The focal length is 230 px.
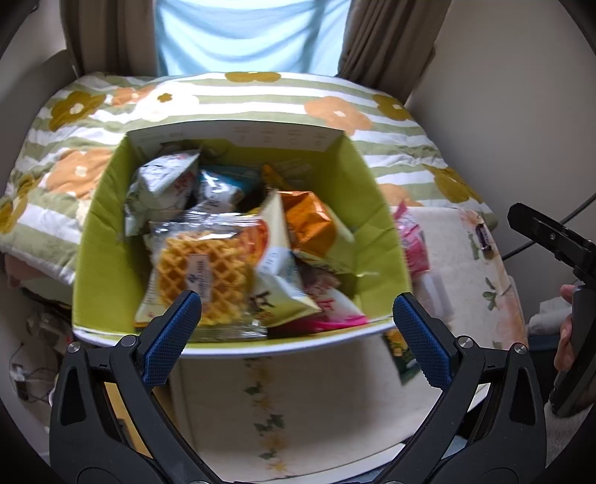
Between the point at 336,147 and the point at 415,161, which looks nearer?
the point at 336,147

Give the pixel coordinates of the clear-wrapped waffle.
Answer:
[203,264]

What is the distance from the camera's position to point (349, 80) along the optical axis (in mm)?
1125

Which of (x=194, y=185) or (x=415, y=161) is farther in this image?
(x=415, y=161)

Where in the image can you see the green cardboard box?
(97, 238)

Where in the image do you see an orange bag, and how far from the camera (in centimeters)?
(309, 223), 23.6 centimeters

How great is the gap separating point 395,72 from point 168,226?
4.767ft

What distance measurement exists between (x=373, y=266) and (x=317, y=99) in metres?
0.91

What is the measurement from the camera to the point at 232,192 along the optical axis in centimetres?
26.7

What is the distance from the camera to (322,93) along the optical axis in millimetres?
944

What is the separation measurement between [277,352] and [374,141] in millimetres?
888

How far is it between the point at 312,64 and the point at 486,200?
3.984ft

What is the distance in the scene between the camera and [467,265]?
37.5cm

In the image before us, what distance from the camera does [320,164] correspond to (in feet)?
1.10

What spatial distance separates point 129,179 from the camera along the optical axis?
0.774ft

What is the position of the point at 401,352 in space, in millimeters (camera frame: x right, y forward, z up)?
(151, 276, -179)

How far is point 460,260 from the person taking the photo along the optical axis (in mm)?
378

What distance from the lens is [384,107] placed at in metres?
1.01

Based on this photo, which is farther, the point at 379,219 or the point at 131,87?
the point at 131,87

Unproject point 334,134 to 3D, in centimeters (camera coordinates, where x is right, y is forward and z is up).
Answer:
(5.1, 29.7, 13.3)
